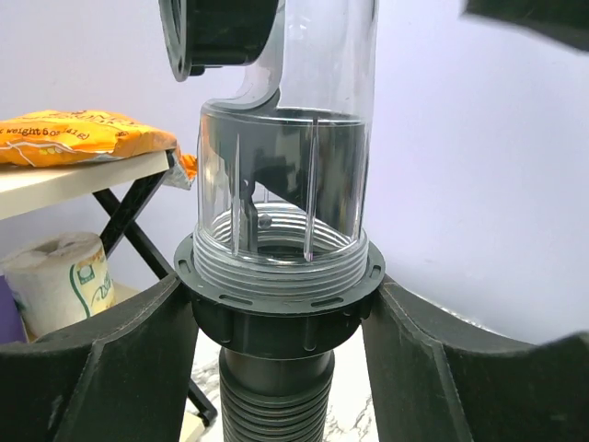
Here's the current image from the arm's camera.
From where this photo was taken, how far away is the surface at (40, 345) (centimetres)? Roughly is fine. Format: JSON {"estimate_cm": 7}
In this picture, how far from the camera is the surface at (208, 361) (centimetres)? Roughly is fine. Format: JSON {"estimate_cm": 70}
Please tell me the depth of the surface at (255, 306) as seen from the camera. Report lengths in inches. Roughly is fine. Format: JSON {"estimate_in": 4}
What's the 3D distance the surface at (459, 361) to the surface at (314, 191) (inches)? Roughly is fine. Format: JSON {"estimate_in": 2}
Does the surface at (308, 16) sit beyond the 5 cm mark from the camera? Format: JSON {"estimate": true}
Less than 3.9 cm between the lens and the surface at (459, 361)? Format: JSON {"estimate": false}
